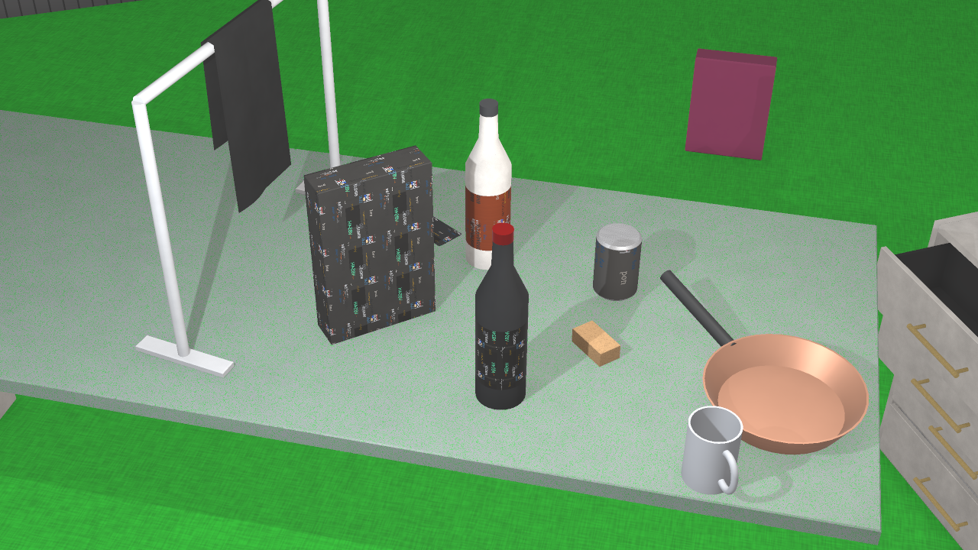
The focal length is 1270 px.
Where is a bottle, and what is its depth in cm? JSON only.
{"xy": [486, 188], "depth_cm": 206.5}
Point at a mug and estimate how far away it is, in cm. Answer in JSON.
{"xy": [710, 457], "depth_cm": 171.3}
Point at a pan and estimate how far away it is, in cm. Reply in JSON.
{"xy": [779, 385], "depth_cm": 192.9}
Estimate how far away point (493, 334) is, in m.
1.80
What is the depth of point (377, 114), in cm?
425.6
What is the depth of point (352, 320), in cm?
199.6
